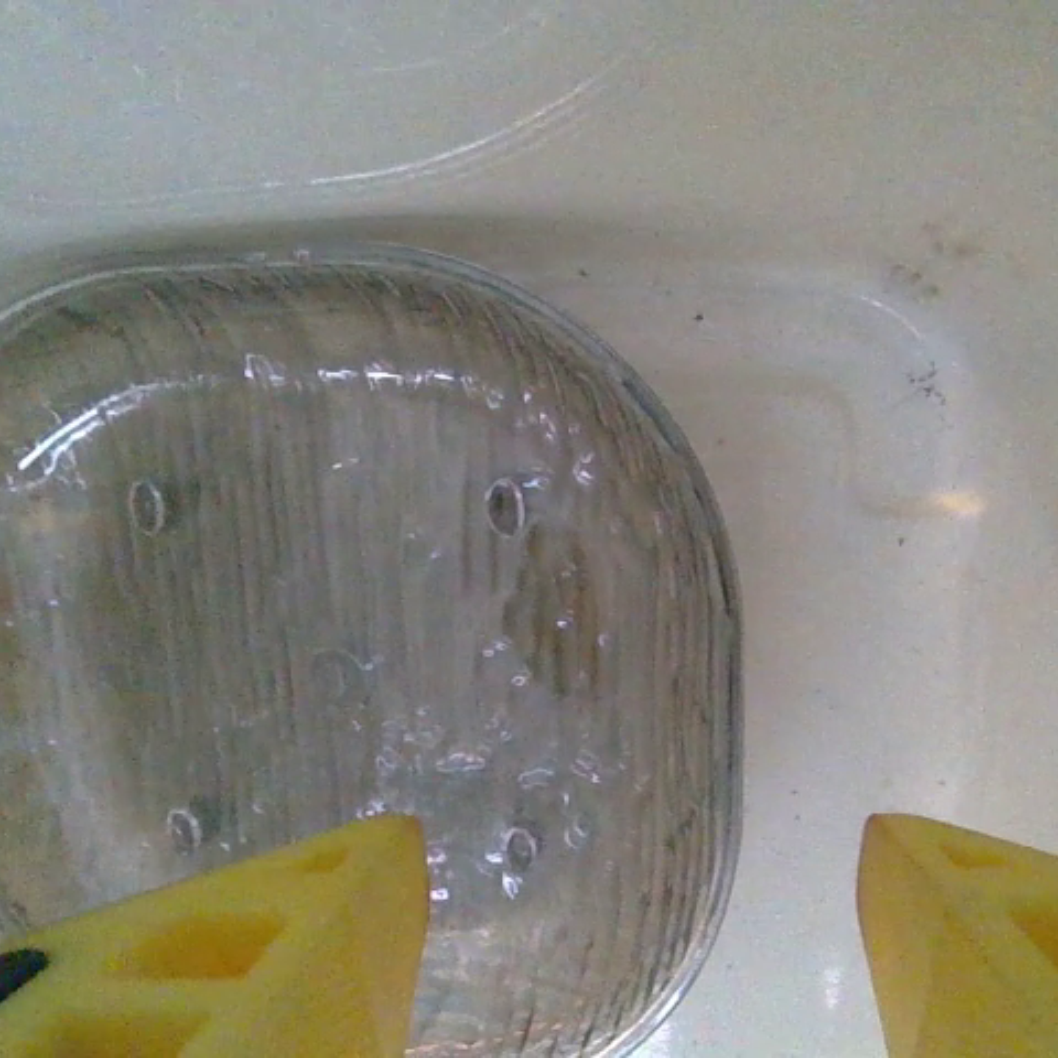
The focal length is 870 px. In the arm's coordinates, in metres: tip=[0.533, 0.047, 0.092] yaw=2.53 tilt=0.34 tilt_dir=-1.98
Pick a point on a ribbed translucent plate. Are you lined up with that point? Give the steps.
Ribbed translucent plate: at (309, 541)
Where the gripper would land: (665, 693)
Offset right in the image ≈ -0.063 m
Offset up in the image ≈ 0.027 m
Image right, in the arm's axes = (cos(yaw), sin(yaw)) = (cos(2.53), sin(2.53)) = (-0.819, 0.574)
Image up, in the arm's axes = (-sin(yaw), cos(yaw)) = (-0.574, -0.819)
Move = offset right × image right + offset up × image up = -0.063 × (-0.819, 0.574) + 0.027 × (-0.574, -0.819) = (0.036, -0.058) m
Goal = tip + move = (0.533, 0.047) + (0.036, -0.058) = (0.569, -0.011) m
Length of the move = √(0.036² + (-0.058)²) = 0.068 m
Lined up (within 0.02 m)? 0.068 ≥ 0.02, so no
